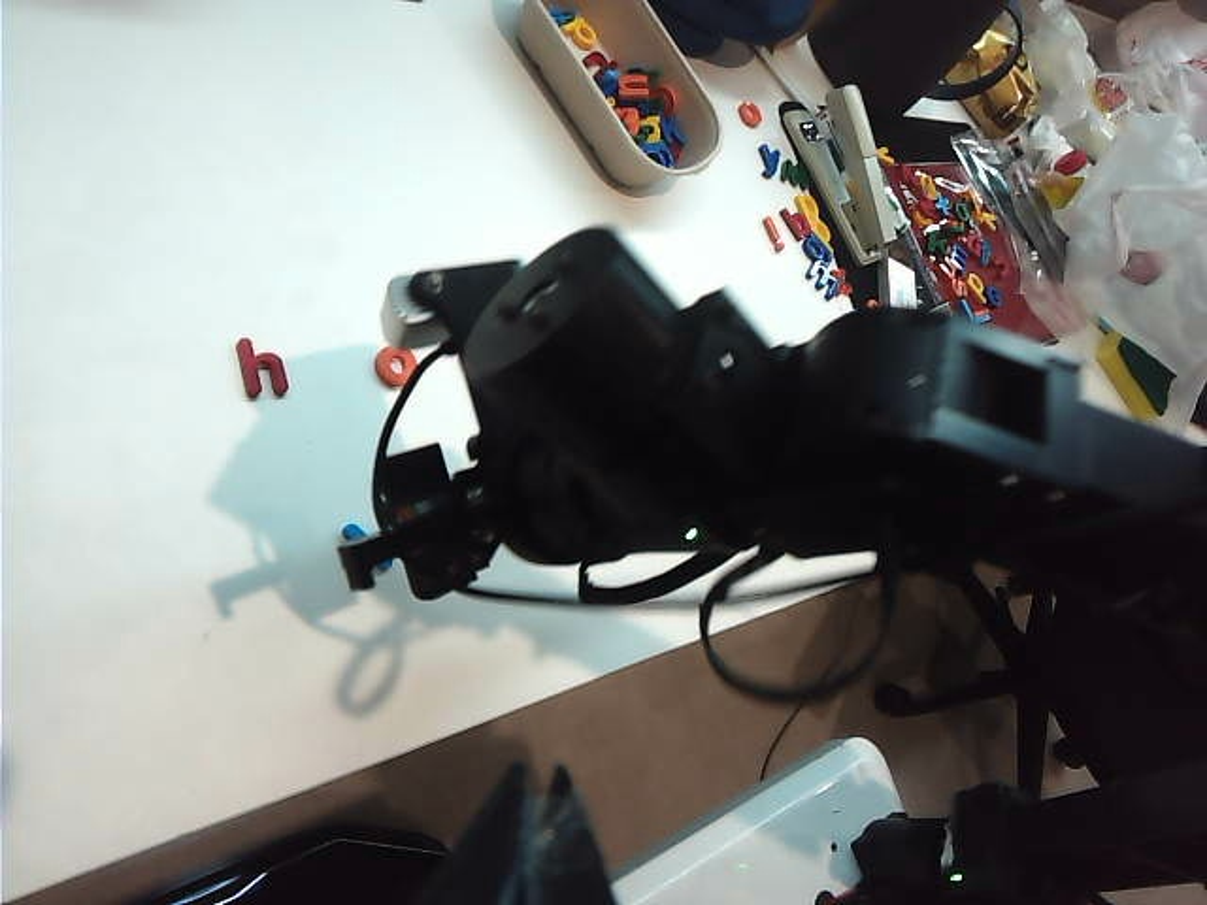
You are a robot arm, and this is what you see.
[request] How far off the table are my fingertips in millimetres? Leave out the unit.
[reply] 361
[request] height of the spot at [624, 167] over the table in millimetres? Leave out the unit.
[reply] 22
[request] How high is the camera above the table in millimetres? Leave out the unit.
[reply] 451
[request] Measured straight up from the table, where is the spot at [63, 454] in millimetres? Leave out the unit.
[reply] 0
